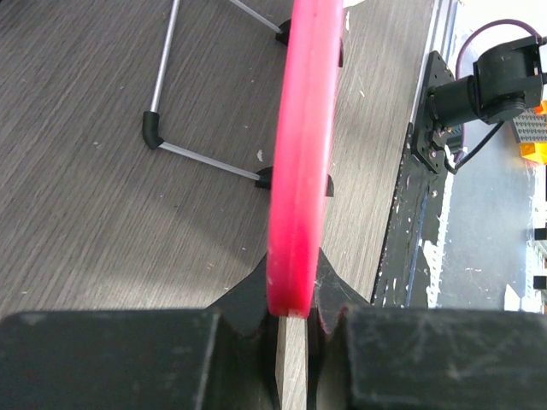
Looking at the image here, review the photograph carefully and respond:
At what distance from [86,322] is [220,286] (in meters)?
0.259

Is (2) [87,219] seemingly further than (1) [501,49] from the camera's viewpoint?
No

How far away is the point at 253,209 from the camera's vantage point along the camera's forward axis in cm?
31.6

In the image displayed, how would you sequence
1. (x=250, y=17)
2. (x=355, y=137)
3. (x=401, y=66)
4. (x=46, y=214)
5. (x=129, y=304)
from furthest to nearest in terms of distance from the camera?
(x=401, y=66)
(x=355, y=137)
(x=250, y=17)
(x=129, y=304)
(x=46, y=214)

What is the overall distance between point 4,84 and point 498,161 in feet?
2.553

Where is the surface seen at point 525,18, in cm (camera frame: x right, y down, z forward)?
(48.5, -36.0, 67.3)

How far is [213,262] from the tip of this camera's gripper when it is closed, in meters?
0.149

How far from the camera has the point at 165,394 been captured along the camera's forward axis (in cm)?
3.0

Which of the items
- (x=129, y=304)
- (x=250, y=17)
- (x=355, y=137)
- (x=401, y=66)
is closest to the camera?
(x=129, y=304)

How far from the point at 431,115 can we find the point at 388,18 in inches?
5.85

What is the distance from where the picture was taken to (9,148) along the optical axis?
216 millimetres

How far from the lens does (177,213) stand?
273 mm

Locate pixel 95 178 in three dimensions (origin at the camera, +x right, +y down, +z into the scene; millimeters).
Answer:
(-112, -17, 242)

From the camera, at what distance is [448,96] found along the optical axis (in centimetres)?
50.2

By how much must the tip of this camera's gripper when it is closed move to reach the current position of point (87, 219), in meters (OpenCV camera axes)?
(-0.123, -0.010, 0.087)

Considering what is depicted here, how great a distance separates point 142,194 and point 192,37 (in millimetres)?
135

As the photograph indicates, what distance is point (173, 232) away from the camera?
270 mm

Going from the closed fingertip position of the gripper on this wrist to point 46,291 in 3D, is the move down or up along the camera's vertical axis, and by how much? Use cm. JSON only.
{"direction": "down", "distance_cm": 3.1}

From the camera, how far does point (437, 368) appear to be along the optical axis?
30 millimetres

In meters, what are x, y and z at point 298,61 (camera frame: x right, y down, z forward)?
(0.004, -0.025, 0.063)

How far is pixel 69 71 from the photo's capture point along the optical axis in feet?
0.789

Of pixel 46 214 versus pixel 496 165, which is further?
pixel 496 165

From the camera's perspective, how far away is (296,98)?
0.063 meters

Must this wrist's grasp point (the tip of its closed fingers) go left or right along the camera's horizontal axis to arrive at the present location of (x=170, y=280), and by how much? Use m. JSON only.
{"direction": "left", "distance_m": 0.080}

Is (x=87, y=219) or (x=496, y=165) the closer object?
(x=87, y=219)

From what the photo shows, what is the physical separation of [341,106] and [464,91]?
20.3 cm

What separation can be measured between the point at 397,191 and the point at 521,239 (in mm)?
471
